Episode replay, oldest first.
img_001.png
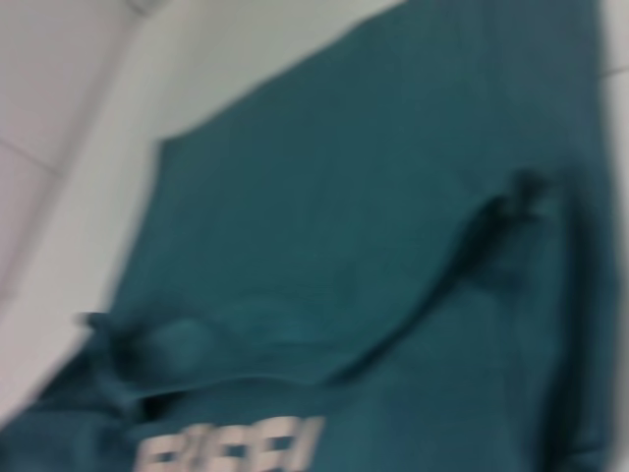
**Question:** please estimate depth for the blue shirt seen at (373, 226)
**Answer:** It's about 406 millimetres away.

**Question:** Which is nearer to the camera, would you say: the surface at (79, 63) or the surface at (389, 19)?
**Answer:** It's the surface at (389, 19).

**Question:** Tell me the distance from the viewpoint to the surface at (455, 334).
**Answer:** The surface at (455, 334) sits about 325 millimetres away.

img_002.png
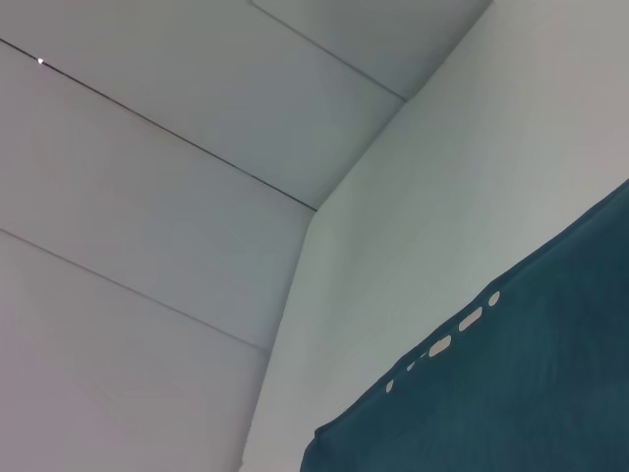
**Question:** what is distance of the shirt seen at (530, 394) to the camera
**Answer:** 427 millimetres.

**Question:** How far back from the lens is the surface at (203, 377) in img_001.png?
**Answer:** It's 445 millimetres away.

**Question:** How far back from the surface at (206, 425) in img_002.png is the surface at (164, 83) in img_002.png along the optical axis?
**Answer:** The surface at (164, 83) in img_002.png is farther by 180 millimetres.

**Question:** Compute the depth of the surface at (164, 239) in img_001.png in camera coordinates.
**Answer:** I'd say 584 millimetres.

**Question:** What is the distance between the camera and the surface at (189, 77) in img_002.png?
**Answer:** It's 1195 millimetres away.

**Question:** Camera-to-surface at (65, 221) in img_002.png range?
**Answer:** About 1123 millimetres from the camera.

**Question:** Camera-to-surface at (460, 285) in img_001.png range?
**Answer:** Its depth is about 338 millimetres.

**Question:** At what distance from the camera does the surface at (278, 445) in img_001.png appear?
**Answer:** I'd estimate 368 millimetres.

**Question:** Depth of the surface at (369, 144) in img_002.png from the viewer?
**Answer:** 1226 millimetres from the camera.

